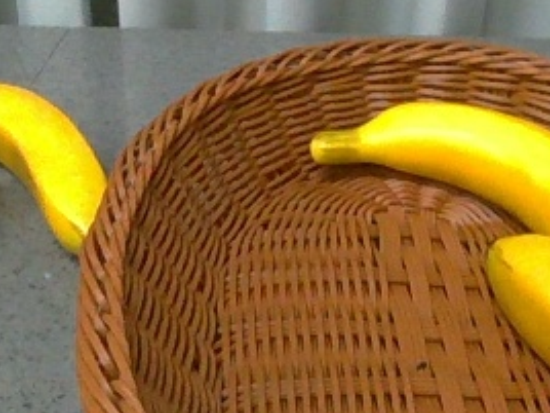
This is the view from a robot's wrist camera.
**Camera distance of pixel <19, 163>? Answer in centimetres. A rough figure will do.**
approx. 40 centimetres

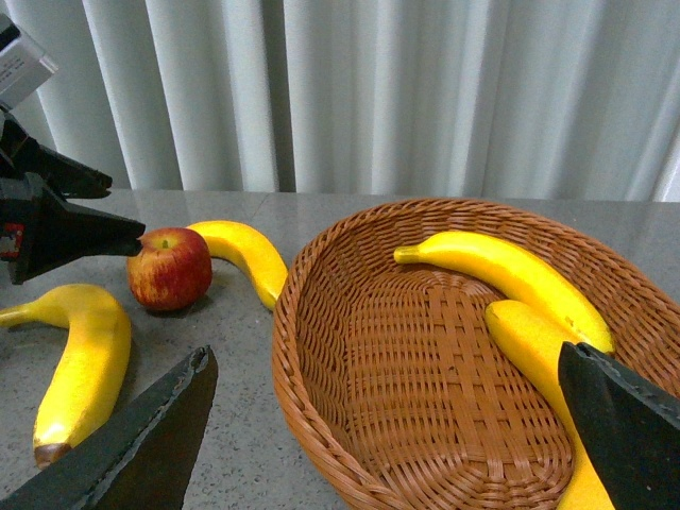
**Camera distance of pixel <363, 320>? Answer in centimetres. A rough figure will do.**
approx. 35 centimetres

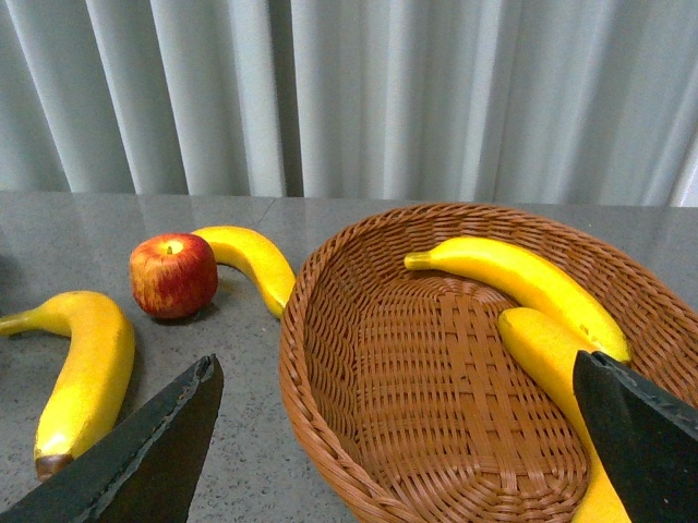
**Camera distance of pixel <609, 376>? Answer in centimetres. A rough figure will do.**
approx. 9 centimetres

